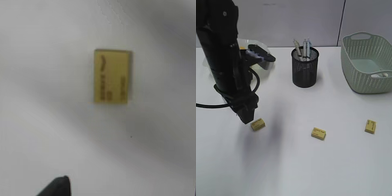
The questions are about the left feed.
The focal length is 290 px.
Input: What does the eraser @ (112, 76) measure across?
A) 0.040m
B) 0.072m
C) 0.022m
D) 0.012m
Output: C) 0.022m
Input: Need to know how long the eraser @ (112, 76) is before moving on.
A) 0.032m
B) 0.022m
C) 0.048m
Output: A) 0.032m
